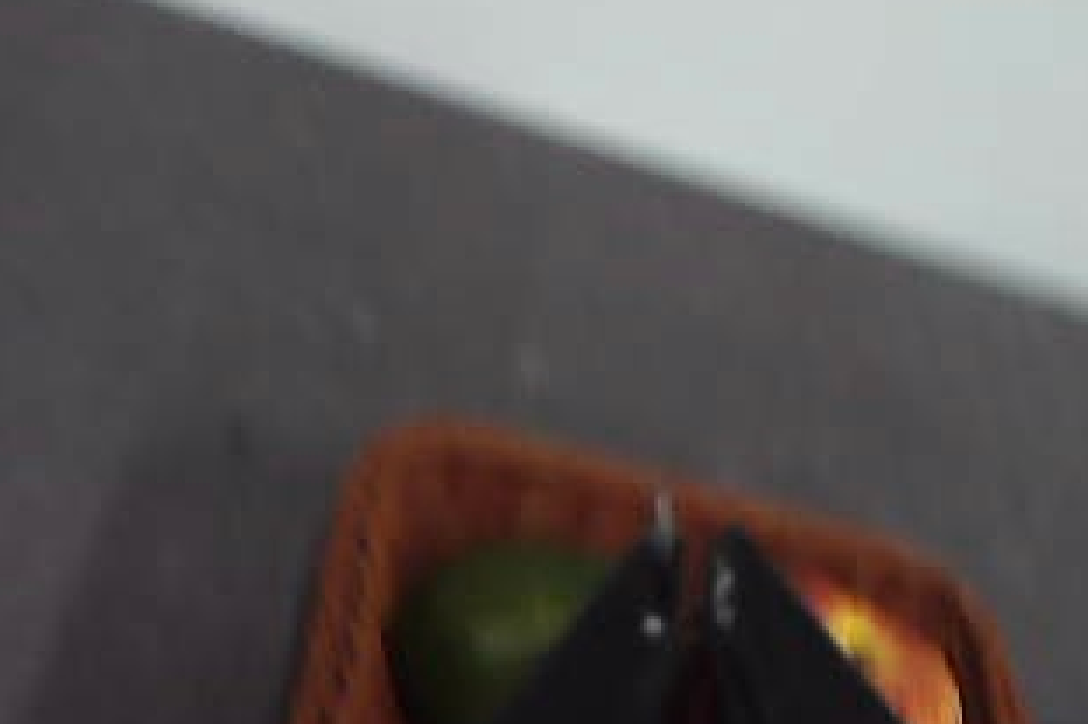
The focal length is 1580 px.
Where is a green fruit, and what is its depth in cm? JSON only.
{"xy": [470, 631], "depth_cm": 40.8}
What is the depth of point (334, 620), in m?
0.390
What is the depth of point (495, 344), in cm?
63.3
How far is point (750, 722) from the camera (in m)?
0.096
